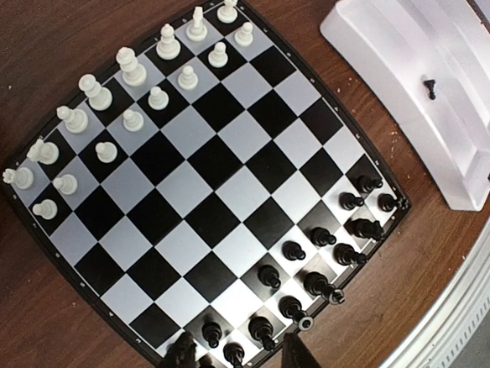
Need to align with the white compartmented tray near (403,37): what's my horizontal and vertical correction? right 0.201m, up 0.157m
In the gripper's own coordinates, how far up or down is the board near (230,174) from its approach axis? up 0.014m
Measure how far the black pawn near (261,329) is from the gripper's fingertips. 0.130m
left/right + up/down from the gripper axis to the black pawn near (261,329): right 0.018m, down 0.096m
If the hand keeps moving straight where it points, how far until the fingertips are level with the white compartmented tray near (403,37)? 0.264m
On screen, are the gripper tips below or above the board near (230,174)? below
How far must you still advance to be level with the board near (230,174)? 0.143m
